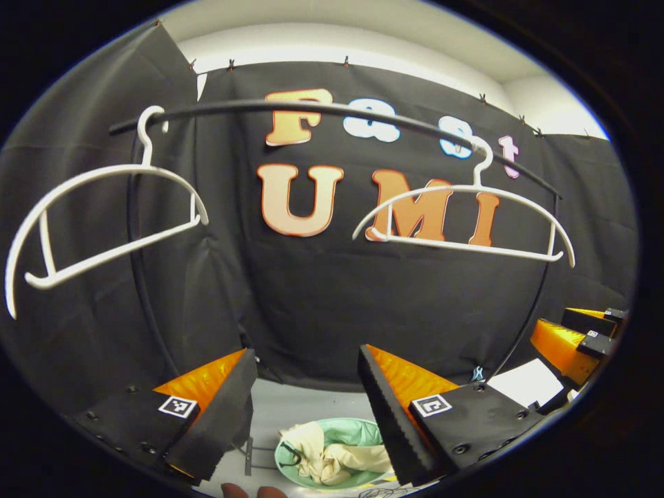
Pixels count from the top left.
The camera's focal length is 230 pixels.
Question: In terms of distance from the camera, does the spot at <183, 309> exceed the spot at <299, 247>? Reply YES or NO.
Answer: NO

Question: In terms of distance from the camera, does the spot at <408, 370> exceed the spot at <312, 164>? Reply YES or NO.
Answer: NO

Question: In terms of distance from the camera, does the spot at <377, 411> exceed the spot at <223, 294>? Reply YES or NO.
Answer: NO

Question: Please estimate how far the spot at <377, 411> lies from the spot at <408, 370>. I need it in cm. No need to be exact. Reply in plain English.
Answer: It's about 3 centimeters.

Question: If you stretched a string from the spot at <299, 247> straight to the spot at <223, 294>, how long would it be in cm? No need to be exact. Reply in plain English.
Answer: Somewhere around 44 centimeters.

